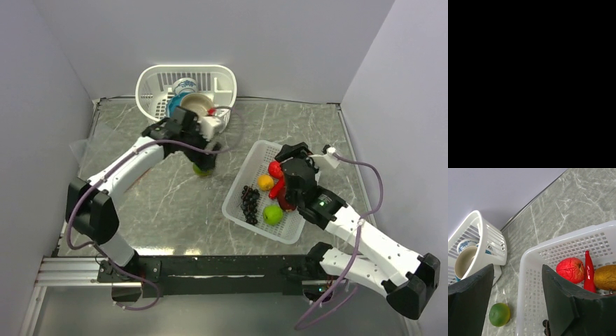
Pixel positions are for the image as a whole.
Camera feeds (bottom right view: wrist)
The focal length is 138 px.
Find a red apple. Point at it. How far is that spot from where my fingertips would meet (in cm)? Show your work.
Where the fingertips would meet: pixel (517, 268), depth: about 14.9 cm
Red apple: pixel (570, 269), depth: about 32.1 cm
Forward = object depth - fingertip depth = 32.1 - 14.9 = 17.2 cm
Right of the fingertips: about 11.8 cm
Down from the fingertips: about 2.4 cm
Total distance = sqrt(forward^2 + right^2 + down^2) = sqrt(17.2^2 + 11.8^2 + 2.4^2) = 21.0 cm
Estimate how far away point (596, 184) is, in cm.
44.0
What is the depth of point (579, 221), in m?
0.43
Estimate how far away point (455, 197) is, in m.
0.56
